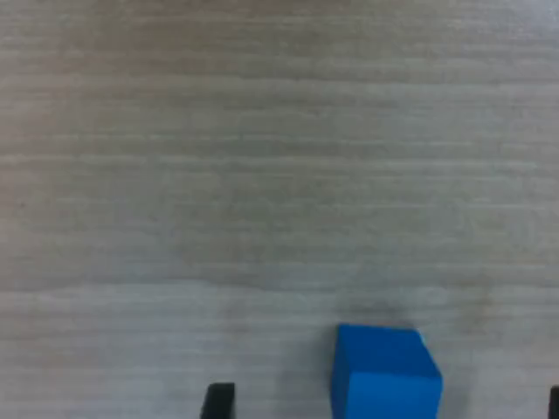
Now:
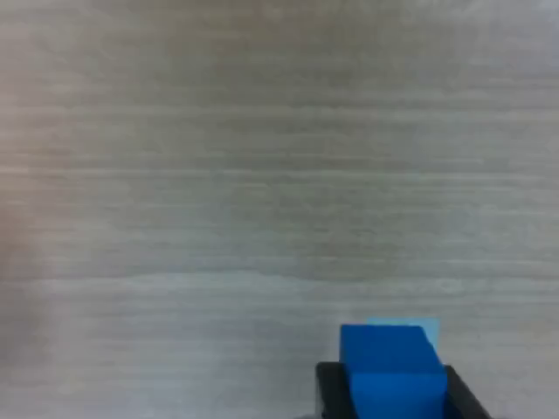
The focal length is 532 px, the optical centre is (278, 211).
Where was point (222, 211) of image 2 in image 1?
[161, 208]
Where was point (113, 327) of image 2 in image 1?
[35, 350]
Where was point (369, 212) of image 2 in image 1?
[340, 208]
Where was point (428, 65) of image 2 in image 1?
[408, 26]
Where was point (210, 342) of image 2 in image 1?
[153, 366]
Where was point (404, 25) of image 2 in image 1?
out of view
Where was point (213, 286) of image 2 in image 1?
[154, 299]
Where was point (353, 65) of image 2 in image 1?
[316, 26]
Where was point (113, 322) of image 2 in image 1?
[34, 343]
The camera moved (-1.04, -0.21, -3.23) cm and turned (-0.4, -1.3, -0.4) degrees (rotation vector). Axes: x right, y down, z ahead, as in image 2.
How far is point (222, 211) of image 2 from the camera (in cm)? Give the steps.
Match in image 1: (161, 208)
Lens distortion: small
With the camera's turn undone = (161, 208) rotated by (0.4, 1.3, 0.4) degrees = (174, 204)
Disparity in x = 174 - 222 = -48 px
Pixels from centre = 174 - 278 = -104 px
Depth = (focal length * move right - pixels from centre * move ahead) / disparity = (532 * (-1.04) - (-104) * (-3.23)) / (-48) = (-553.28 - 335.92) / (-48) = -889.2 / (-48) = 18.5 cm
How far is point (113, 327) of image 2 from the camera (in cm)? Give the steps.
Match in image 1: (35, 350)
Lens distortion: small
With the camera's turn undone = (35, 350) rotated by (0.4, 1.3, 0.4) degrees = (49, 343)
Disparity in x = 49 - 113 = -64 px
Pixels from centre = 49 - 278 = -229 px
Depth = (focal length * move right - pixels from centre * move ahead) / disparity = (532 * (-1.04) - (-229) * (-3.23)) / (-64) = (-553.28 - 739.67) / (-64) = -1292.95 / (-64) = 20.2 cm
